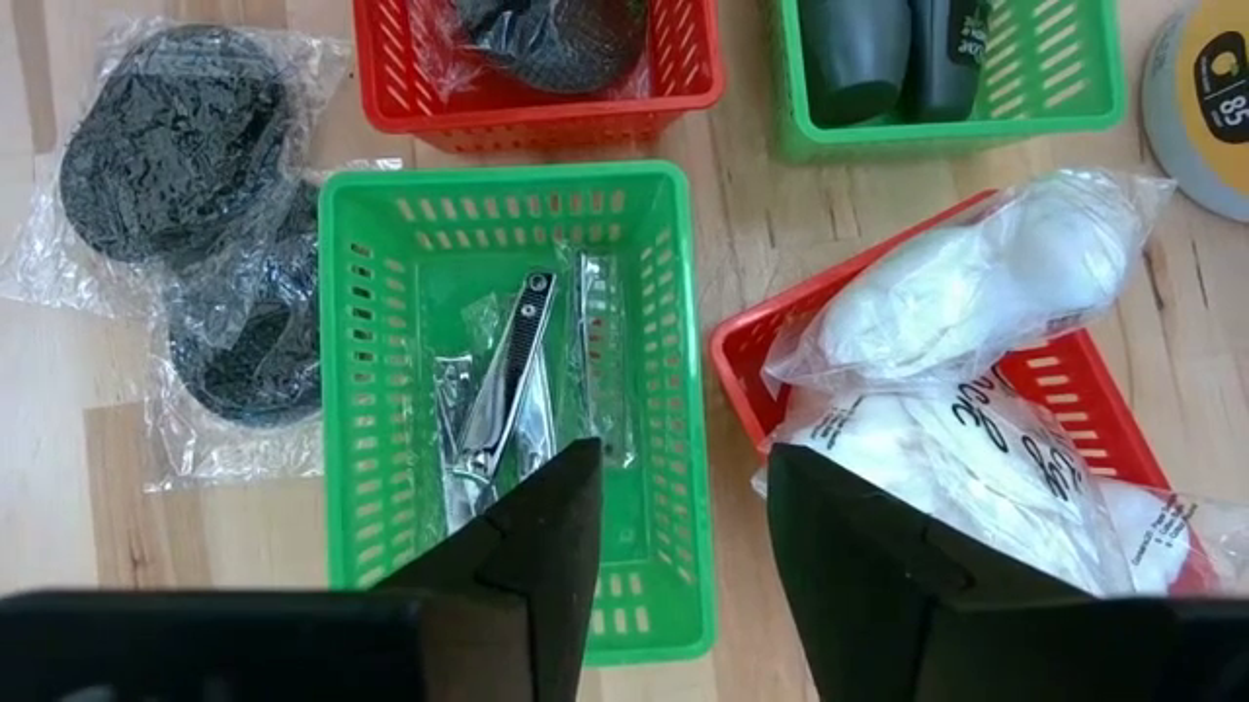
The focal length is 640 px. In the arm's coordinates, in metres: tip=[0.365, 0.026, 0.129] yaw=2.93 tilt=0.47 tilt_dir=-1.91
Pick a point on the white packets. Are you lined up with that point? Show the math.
White packets: pixel (976, 390)
Spot straight below the gripper: (630, 439)
Error right in the image ≈ 0.093 m
Error up in the image ≈ 0.016 m
Image right, in the arm's axes = (cos(yaw), sin(yaw)) = (cos(2.93), sin(2.93)) = (-0.978, 0.210)
Image up, in the arm's axes = (-sin(yaw), cos(yaw)) = (-0.210, -0.978)
Move = error right * image right + error up * image up = 0.093 * (-0.978, 0.210) + 0.016 * (-0.210, -0.978) = (-0.094, 0.004) m
New position = tip + move = (0.365, 0.026) + (-0.094, 0.004) = (0.271, 0.030) m
Distance to move = sqrt((-0.094)^2 + 0.004^2) = 0.094 m
Lined up (within 0.02 m)? 0.094 >= 0.02, so no
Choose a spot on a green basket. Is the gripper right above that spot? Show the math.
Green basket: pixel (381, 334)
Spot straight below the gripper: (630, 439)
Error right in the image ≈ -0.088 m
Error up in the image ≈ 0.036 m
Image right, in the arm's axes = (cos(yaw), sin(yaw)) = (cos(2.93), sin(2.93)) = (-0.978, 0.210)
Image up, in the arm's axes = (-sin(yaw), cos(yaw)) = (-0.210, -0.978)
Move = error right * image right + error up * image up = -0.088 * (-0.978, 0.210) + 0.036 * (-0.210, -0.978) = (0.079, -0.054) m
New position = tip + move = (0.365, 0.026) + (0.079, -0.054) = (0.444, -0.028) m
Distance to move = sqrt(0.079^2 + (-0.054)^2) = 0.096 m
Lined up (within 0.02 m)? 0.096 >= 0.02, so no
